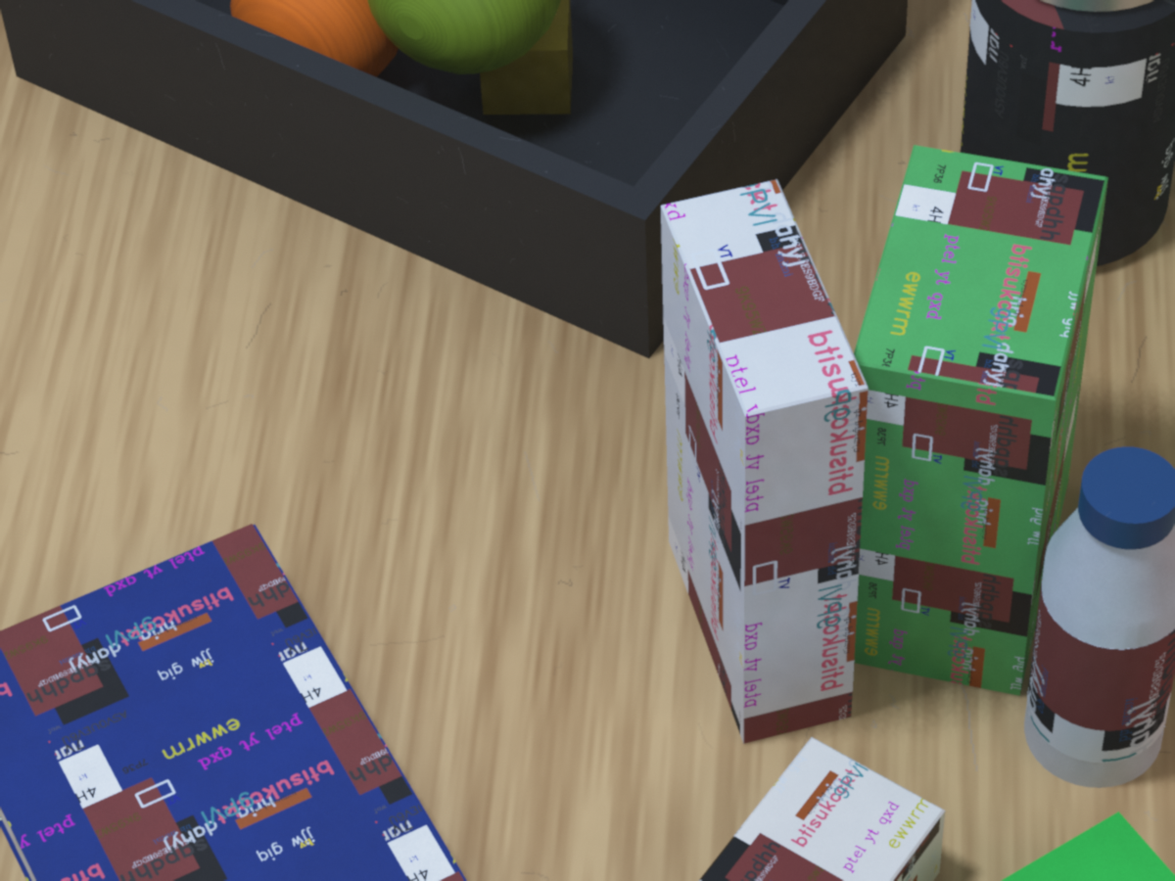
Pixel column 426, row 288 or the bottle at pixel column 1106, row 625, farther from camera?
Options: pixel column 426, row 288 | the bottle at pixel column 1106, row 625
pixel column 426, row 288
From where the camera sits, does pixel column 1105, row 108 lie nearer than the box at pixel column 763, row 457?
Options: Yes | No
No
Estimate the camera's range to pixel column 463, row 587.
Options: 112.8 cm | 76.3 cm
112.8 cm
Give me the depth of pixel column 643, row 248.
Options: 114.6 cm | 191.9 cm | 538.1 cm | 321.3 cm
114.6 cm
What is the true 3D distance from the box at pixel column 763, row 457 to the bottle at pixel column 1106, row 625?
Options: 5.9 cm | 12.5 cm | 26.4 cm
12.5 cm
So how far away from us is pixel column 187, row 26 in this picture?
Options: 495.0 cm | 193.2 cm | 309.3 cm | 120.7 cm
120.7 cm
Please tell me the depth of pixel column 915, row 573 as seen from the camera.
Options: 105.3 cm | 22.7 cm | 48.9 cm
105.3 cm
